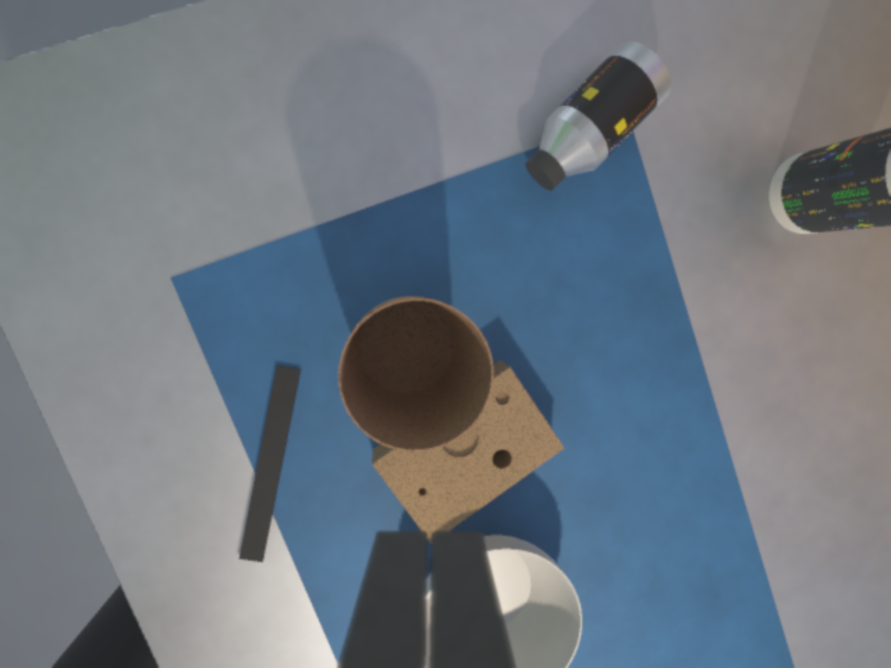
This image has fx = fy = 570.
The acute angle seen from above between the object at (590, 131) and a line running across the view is 45°.
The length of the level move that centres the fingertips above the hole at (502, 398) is 3.8 in.
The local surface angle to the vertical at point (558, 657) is 5°.
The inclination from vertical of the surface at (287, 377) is 90°.
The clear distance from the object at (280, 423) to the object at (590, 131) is 9.4 in.
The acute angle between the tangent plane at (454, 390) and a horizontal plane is 87°.
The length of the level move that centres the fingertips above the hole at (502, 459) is 4.9 in.
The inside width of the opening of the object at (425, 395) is 3.5 in.
